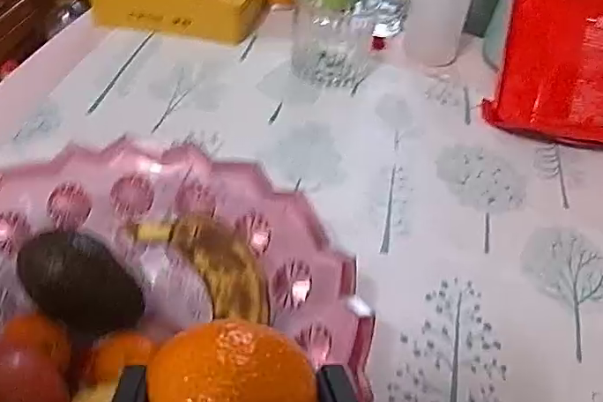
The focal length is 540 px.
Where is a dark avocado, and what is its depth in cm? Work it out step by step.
Position in the image: (77, 282)
Endpoints: (46, 313), (113, 255)
Apparent size = √((113 − 46)² + (313 − 255)²) = 89 px
Real size ≈ 5.3 cm
Distance = focal length × real size / apparent size = 540 × 5.3 / 89 = 32.2 cm
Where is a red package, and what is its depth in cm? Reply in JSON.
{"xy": [595, 67], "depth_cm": 40.2}
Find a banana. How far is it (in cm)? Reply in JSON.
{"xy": [213, 249], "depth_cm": 31.3}
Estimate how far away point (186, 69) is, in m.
0.52
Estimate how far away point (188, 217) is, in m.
0.33
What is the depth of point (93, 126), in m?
0.47
